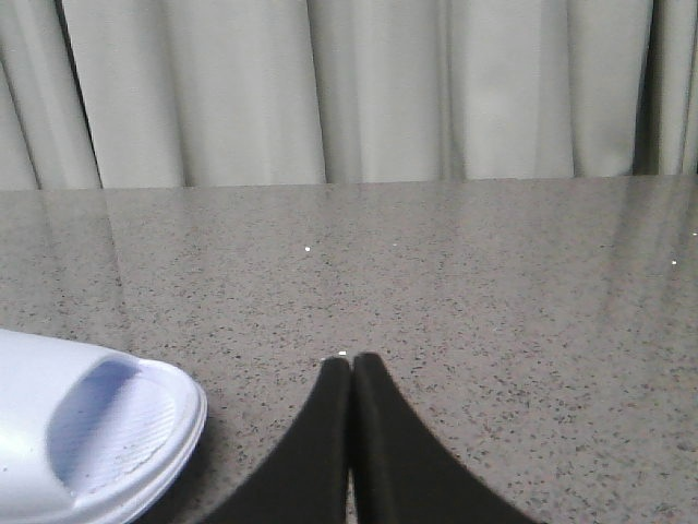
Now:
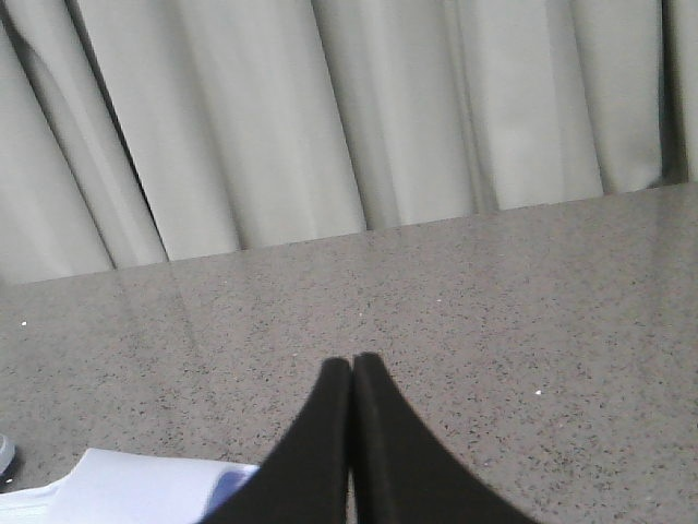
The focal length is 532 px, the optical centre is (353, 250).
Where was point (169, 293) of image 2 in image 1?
[95, 214]
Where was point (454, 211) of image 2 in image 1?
[419, 174]
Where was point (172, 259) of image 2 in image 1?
[106, 186]
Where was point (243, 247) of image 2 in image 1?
[188, 183]
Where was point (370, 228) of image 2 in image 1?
[329, 181]
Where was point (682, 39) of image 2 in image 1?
[670, 26]
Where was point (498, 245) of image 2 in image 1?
[463, 206]
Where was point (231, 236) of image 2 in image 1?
[176, 171]
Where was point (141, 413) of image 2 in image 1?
[31, 315]
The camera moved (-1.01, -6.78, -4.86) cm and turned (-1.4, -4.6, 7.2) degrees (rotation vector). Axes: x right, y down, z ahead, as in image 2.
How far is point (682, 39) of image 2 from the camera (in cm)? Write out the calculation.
Same point in image 1: (670, 26)
Lens distortion: small
Corrected for the turn = (670, 26) rotated by (1.4, 4.6, -7.2) degrees = (701, -45)
Disparity in y = -45 - 39 = -84 px
Pixels from centre = -45 - 250 = -295 px
Depth = (focal length * move down - pixels from centre * move ahead) / disparity = (532 * (-6.78) - (-295) * (-4.86)) / (-84) = (-3606.96 - 1433.7) / (-84) = -5040.66 / (-84) = 60.0 cm
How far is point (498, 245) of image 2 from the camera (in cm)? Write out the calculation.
Same point in image 1: (463, 206)
Lens distortion: small
Corrected for the turn = (463, 206) rotated by (1.4, 4.6, -7.2) degrees = (501, 175)
Disparity in y = 175 - 245 = -70 px
Pixels from centre = 175 - 250 = -75 px
Depth = (focal length * move down - pixels from centre * move ahead) / disparity = (532 * (-6.78) - (-75) * (-4.86)) / (-70) = (-3606.96 - 364.5) / (-70) = -3971.46 / (-70) = 56.7 cm
